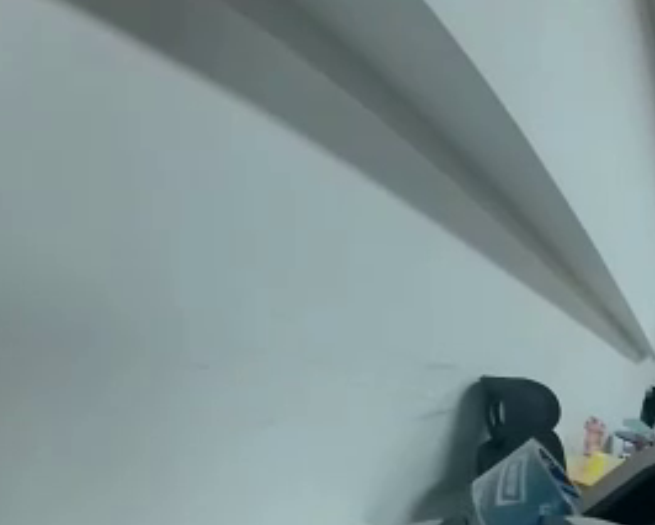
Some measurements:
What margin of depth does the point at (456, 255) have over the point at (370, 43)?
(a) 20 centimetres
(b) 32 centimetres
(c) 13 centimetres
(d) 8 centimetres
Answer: a
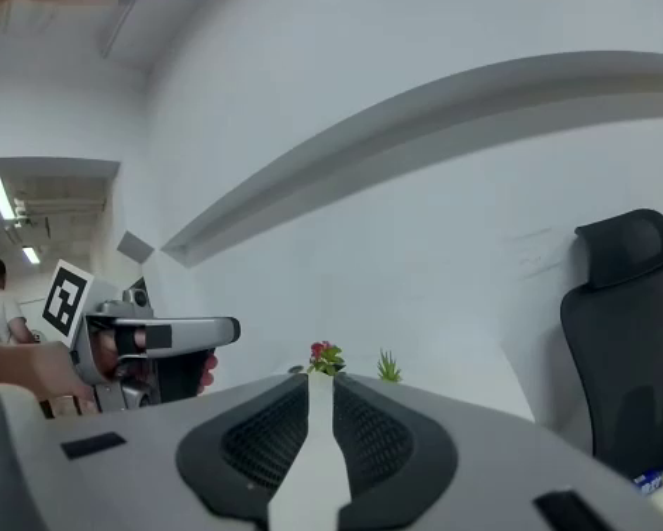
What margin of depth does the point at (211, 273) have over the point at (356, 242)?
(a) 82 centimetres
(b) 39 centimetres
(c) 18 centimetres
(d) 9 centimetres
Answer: b
